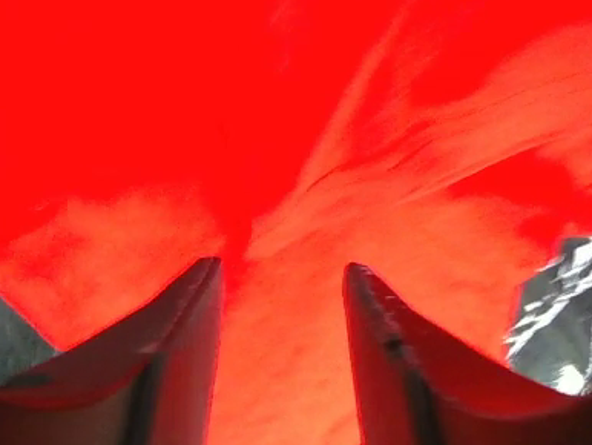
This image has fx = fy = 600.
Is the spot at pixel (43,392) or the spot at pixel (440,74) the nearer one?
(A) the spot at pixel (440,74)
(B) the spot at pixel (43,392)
B

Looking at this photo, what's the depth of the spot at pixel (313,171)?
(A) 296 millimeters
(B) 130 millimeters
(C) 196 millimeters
C

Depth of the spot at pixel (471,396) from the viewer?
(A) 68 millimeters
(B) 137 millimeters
A

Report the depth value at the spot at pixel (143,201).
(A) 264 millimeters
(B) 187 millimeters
B

